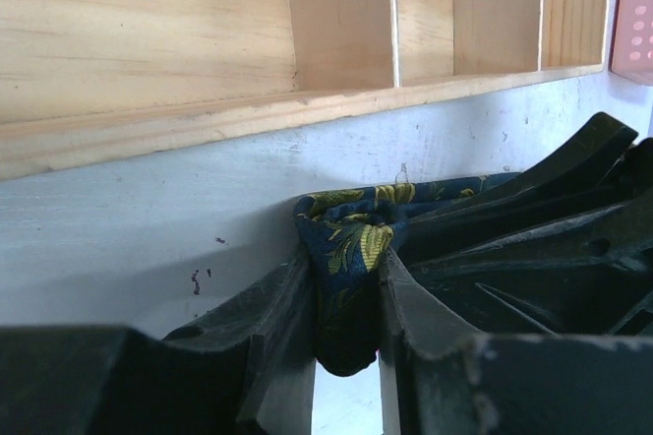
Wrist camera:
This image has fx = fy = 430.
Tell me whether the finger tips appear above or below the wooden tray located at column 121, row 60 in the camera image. The finger tips appear below the wooden tray located at column 121, row 60 in the camera image.
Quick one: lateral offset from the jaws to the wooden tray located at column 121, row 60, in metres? Maybe 0.060 metres to the left.
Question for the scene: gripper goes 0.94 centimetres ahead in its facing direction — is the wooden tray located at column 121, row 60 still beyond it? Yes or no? Yes
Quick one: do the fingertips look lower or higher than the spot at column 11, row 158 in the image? In the image, the fingertips appear lower than the spot at column 11, row 158.
